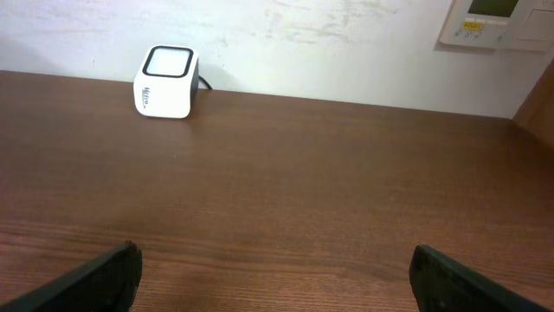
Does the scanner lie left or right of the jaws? Left.
